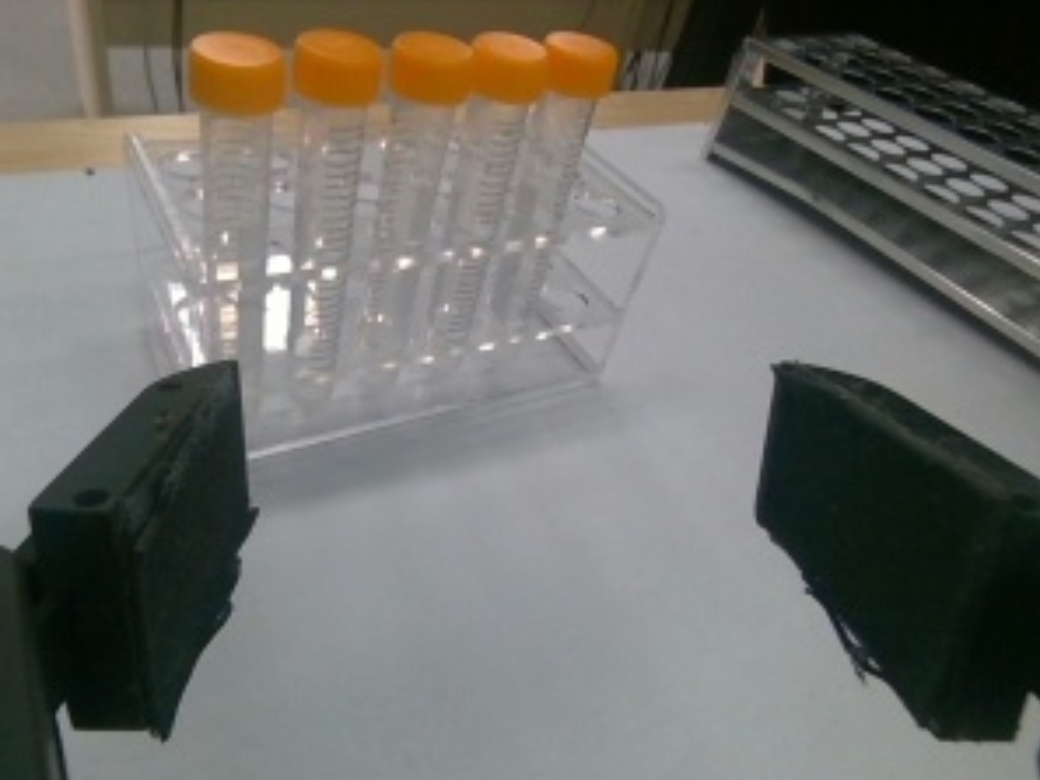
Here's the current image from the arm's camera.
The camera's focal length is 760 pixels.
**Question:** Which image half, right or left, should the arm drop a lid in so it is on the other side from the orange cap at pixel column 239, row 75?
A: left
B: right
**Answer:** B

**Question:** After the wrist spins the camera 180 degrees about its viewing axis, where does the orange cap at pixel column 239, row 75 appear, left or right?
A: left
B: right
**Answer:** B

